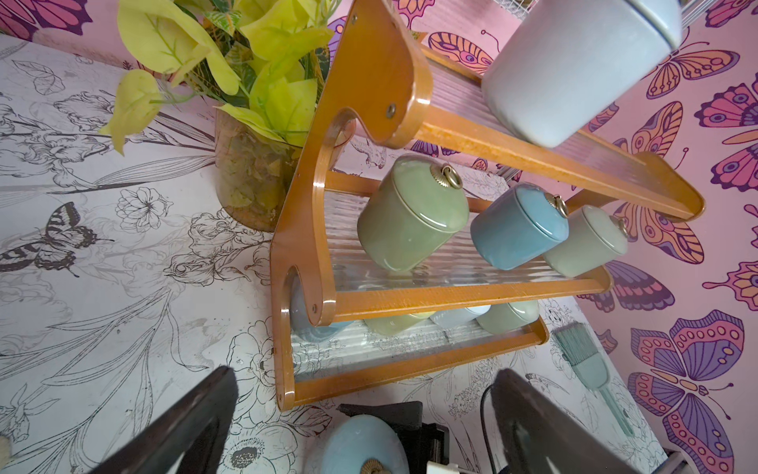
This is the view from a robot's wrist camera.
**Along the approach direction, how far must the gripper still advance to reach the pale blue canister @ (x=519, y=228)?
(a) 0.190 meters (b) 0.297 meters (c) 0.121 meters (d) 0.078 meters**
a

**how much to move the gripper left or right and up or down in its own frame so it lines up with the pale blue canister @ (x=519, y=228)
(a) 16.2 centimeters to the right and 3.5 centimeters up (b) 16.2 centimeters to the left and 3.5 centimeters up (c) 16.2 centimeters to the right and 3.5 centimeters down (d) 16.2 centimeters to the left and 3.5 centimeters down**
c

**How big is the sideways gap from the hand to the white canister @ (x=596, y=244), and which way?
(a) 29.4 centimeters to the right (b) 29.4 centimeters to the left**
a

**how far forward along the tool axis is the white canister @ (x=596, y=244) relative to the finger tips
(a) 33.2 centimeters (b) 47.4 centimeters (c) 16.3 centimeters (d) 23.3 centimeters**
d

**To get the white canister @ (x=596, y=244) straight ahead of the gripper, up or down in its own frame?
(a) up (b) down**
b

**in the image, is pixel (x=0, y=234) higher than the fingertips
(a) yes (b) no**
a

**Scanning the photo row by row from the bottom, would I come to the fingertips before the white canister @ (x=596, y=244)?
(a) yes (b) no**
a

